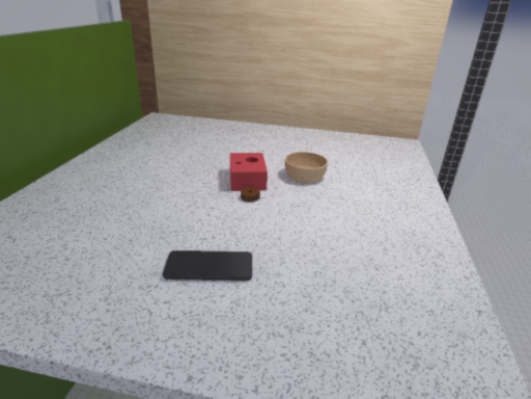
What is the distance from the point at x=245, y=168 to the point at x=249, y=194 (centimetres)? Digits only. 7.0
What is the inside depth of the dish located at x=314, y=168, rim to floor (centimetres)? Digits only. 3.6
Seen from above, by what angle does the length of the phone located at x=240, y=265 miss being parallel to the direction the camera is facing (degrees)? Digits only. 88
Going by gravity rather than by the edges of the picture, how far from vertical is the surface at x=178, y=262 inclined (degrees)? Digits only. 90
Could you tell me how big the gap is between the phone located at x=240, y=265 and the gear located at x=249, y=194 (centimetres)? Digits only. 18.1
